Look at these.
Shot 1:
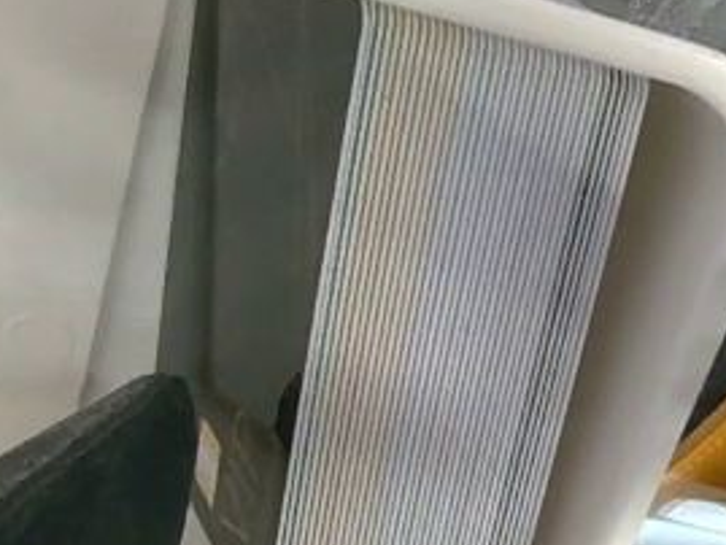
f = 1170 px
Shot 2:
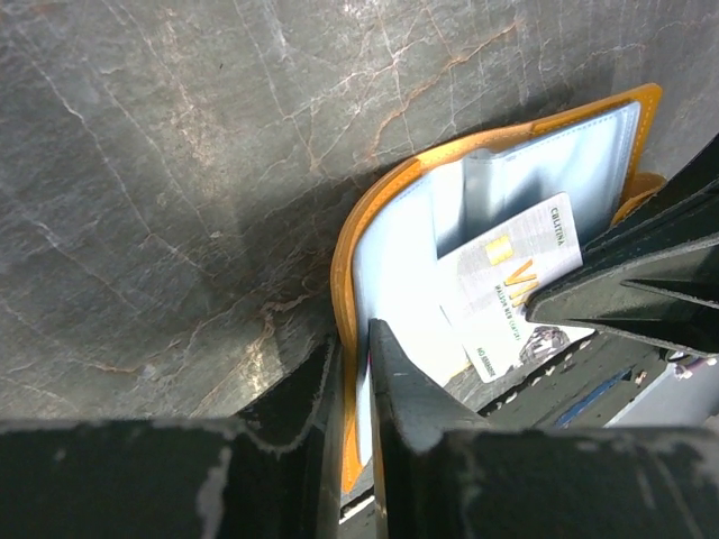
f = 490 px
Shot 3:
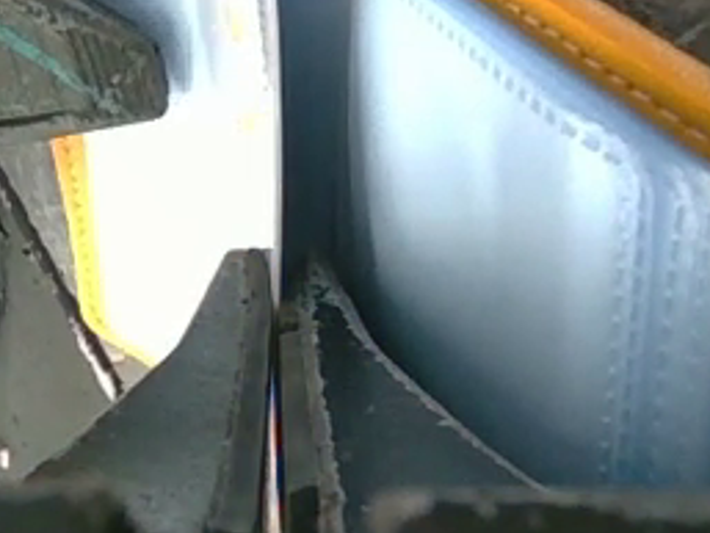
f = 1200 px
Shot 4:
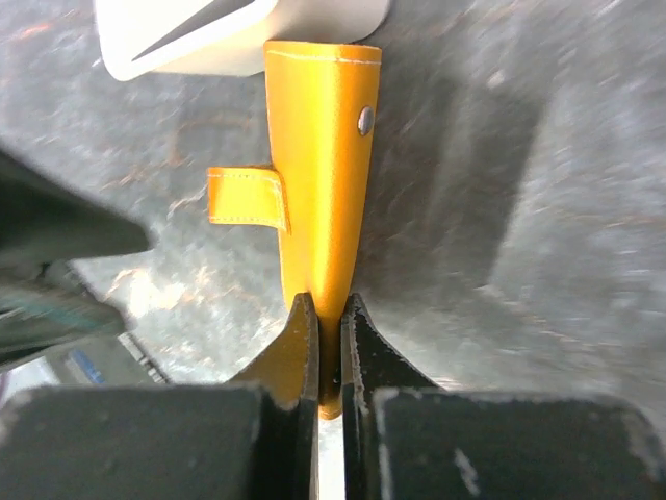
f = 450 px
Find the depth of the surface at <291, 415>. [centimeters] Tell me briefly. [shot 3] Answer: 9.5 cm.
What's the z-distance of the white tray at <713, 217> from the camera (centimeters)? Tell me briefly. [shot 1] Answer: Somewhere near 12.8 cm.
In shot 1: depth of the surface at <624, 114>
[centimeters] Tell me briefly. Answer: Somewhere near 12.6 cm.
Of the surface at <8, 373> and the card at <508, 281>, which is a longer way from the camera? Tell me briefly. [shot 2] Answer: The card at <508, 281> sits farther back.
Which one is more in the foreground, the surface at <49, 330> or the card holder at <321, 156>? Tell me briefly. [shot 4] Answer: The card holder at <321, 156>, I think.
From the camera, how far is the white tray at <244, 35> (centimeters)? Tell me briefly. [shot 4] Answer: The camera is 13.3 cm from the white tray at <244, 35>.
